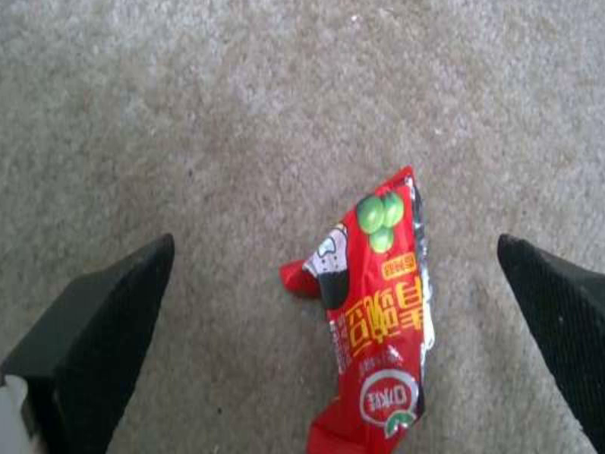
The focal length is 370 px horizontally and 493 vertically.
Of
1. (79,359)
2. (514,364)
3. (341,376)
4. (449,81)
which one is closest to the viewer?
(79,359)

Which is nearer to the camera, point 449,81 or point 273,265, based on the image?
point 273,265

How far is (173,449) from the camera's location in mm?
109

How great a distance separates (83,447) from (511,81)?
7.77 inches

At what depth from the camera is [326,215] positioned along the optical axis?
14.1 centimetres

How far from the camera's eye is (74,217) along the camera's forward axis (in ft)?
0.393

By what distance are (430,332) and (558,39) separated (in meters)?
0.154

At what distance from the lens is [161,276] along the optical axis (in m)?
0.110

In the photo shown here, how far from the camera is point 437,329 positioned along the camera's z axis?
139mm

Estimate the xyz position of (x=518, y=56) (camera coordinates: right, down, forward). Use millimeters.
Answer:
(106, -63, 182)

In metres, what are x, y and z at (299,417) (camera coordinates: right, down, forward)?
(-0.001, 0.048, 0.120)

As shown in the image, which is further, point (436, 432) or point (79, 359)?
point (436, 432)

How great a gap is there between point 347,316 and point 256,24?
0.098m

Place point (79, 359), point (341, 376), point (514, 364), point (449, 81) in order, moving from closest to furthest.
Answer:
point (79, 359)
point (341, 376)
point (514, 364)
point (449, 81)

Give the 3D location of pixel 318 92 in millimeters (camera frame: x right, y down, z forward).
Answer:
(6, -41, 153)

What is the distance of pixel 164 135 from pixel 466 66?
136 millimetres

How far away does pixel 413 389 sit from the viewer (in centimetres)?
10.9

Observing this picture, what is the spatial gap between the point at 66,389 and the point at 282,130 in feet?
0.325

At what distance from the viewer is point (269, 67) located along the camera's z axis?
5.94 inches

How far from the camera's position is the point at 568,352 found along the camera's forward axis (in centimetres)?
9.0

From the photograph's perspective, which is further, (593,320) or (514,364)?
(514,364)

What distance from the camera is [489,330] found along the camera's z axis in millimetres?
143

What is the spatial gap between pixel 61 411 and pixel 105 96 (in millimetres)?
94
